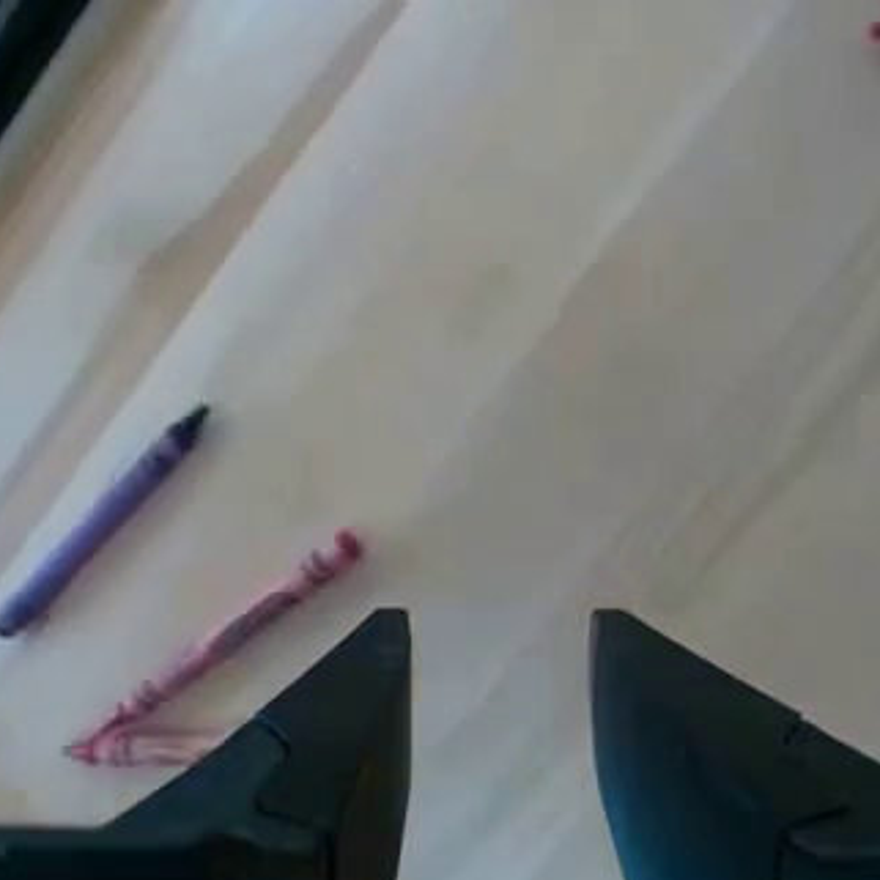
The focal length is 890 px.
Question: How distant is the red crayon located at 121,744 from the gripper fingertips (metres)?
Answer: 0.174 metres

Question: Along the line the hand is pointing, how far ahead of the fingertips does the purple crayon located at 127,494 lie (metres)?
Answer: 0.141 metres

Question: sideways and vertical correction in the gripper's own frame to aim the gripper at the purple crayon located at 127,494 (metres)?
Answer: 0.096 metres to the left; 0.029 metres down

